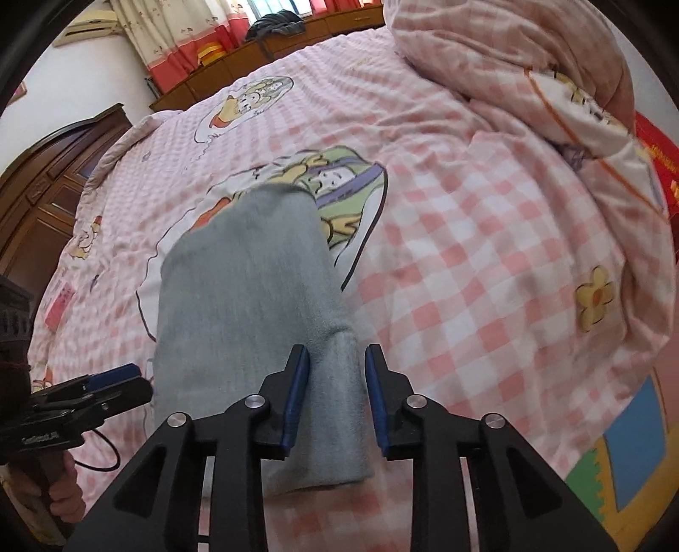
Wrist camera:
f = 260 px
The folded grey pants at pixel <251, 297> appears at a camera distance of 0.15 m.
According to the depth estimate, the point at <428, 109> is 0.25 m from the camera.
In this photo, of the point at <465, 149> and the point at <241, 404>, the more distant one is the point at <465, 149>.
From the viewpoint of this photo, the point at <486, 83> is 0.19 m away.
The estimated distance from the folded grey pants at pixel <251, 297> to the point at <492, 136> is 0.27 m.
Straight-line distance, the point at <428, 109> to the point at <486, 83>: 0.08 m.
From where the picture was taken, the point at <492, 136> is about 0.21 m away.
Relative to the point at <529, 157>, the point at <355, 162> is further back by 0.10 m.
